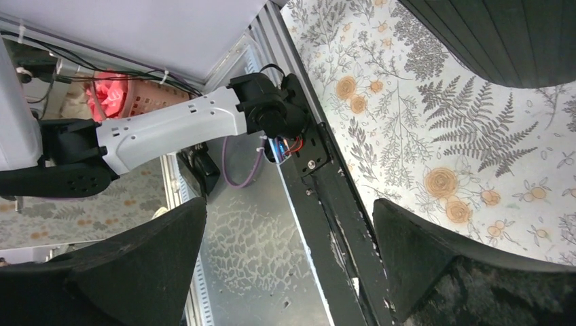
Prompt: Looking at this photo, is the surface at (471, 138) or the surface at (219, 100) farther from where the picture was taken? Reply in plain English.
Response: Checking the surface at (471, 138) against the surface at (219, 100), the farther from the camera turns out to be the surface at (219, 100).

Prompt: Give me the range from the camera to the surface at (241, 223). (in m) Roughly is fine. Reply in plain English.
Response: The distance between the camera and the surface at (241, 223) comes out to 0.64 m.

Prompt: Is the surface at (502, 100) or the surface at (202, 135) the nearer one? Reply in plain English.
Response: Between the surface at (502, 100) and the surface at (202, 135), the one more in the foreground is the surface at (502, 100).

Prompt: How far is the surface at (202, 135) to the surface at (219, 100), in m? Roughly is fine. Reply in plain English.
Response: The distance separating the surface at (202, 135) and the surface at (219, 100) is roughly 0.06 m.

Prompt: Along the viewing direction, how far away is the surface at (67, 153), in m? Roughly is fine. Reply in plain English.
Response: From where the picture was taken, the surface at (67, 153) is about 0.36 m away.

